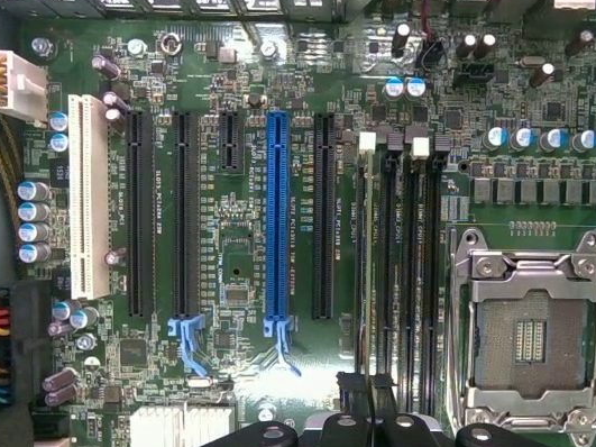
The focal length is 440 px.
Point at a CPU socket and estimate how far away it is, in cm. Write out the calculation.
Position in the image: (532, 363)
Endpoints: (532, 430), (537, 250)
Apparent size = √((537 − 532)² + (430 − 250)²) = 180 px
Real size ≈ 8.3 cm
Distance from the camera = focal length × real size / apparent size = 440 × 8.3 / 180 = 20.3 cm
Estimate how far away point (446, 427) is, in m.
0.205
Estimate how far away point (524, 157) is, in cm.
20.1
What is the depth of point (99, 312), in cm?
20.2
